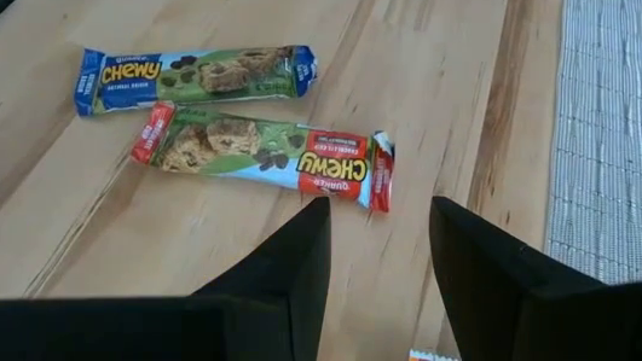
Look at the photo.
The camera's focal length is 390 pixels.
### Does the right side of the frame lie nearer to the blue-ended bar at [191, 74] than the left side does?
no

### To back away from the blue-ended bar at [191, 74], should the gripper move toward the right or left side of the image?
right

